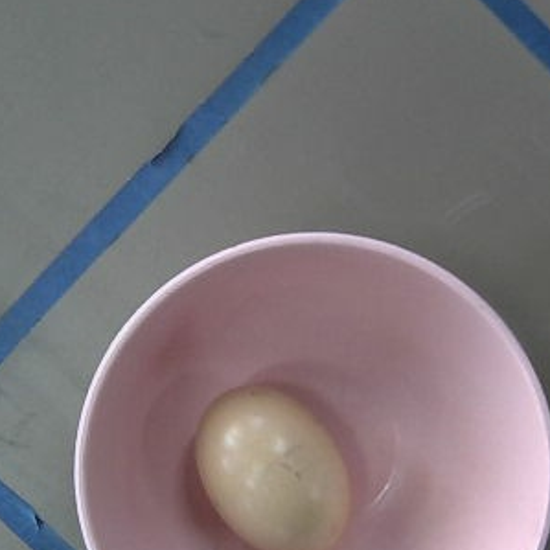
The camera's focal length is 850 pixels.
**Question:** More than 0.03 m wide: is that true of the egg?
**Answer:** yes

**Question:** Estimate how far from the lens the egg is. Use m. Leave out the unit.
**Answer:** 0.264

